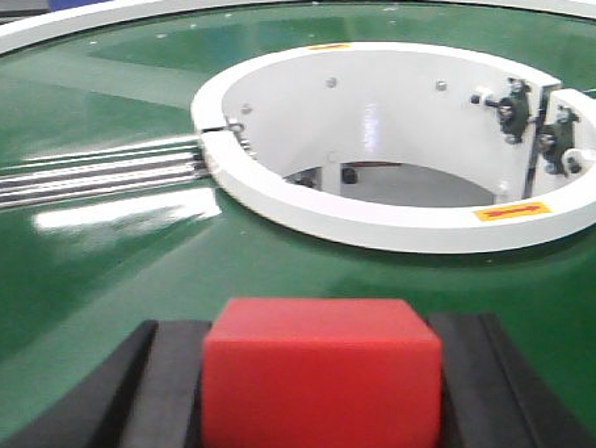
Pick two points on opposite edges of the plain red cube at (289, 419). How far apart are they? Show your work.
True size ≈ 3.5 cm
Edge pixels: (202, 419), (440, 419)
Size in the image = 440 − 202 = 238 px
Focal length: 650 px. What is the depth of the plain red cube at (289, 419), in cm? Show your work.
Depth = focal length × true size ÷ size in the image = 650 × 3.5 ÷ 238 = 9.6 cm
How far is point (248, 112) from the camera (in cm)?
109.3
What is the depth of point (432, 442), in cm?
9.7
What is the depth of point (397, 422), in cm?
9.6
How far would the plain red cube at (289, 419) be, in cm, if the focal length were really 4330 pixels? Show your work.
Depth = focal length × true size ÷ size in the image = 4330 × 3.5 ÷ 238 = 63.7 cm
